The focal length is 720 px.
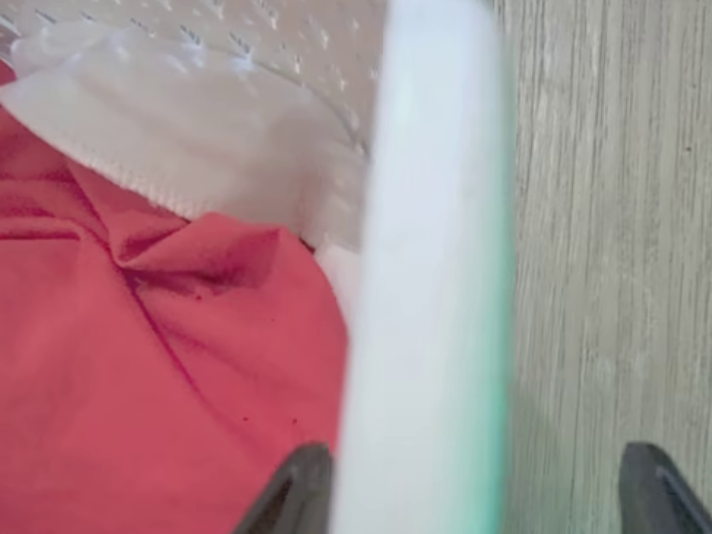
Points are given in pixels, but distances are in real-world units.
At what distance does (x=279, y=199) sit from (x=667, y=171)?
0.113 metres

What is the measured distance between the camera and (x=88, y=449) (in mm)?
172

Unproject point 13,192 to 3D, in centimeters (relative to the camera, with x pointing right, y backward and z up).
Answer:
(-8.5, -19.9, 1.8)

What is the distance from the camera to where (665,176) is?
20.7cm

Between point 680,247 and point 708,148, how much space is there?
3.1 centimetres

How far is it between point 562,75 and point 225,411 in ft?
0.464

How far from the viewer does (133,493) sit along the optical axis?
6.72 inches

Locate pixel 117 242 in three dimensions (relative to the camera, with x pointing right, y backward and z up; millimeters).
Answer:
(-57, -188, 6)

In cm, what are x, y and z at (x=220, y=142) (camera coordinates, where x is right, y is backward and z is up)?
(-3.2, -18.7, 3.0)

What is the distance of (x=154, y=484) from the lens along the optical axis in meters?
0.170

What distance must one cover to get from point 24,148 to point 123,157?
0.034 m

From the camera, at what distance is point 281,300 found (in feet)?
0.613

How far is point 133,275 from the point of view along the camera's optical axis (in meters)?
0.191

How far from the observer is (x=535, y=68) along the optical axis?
0.226 meters

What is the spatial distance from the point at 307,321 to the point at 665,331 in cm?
10.4

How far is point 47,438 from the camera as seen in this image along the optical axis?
174 mm

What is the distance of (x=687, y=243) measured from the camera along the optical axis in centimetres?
20.2
